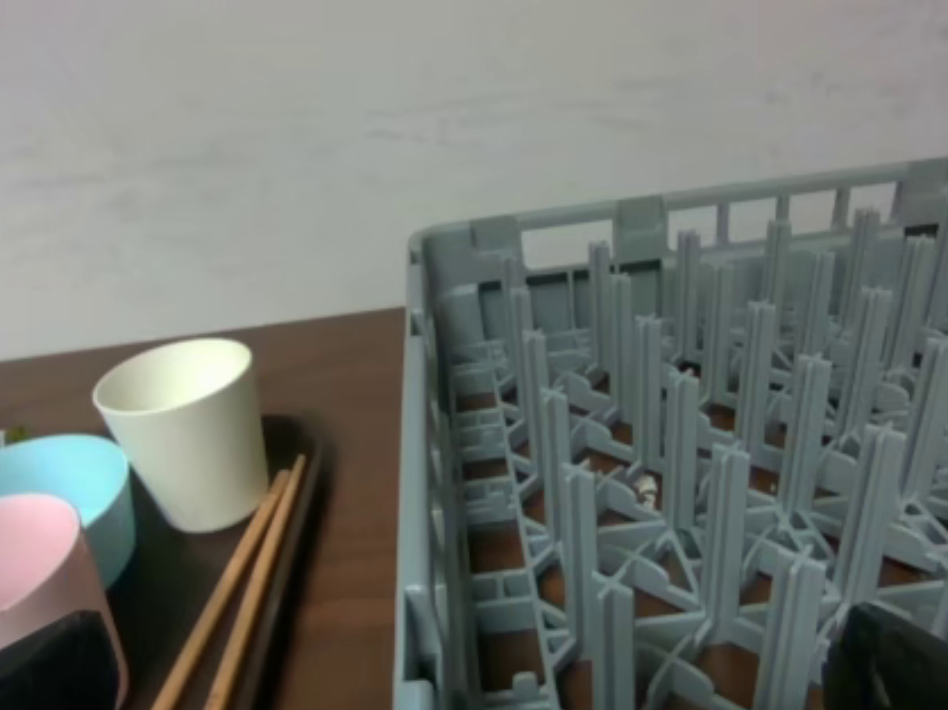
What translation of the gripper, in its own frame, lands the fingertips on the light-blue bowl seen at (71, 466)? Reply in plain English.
Measured from the fingertips in the end effector's frame, the light-blue bowl seen at (71, 466) lies 207mm left, 119mm down and 265mm forward.
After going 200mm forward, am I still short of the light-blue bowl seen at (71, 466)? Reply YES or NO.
YES
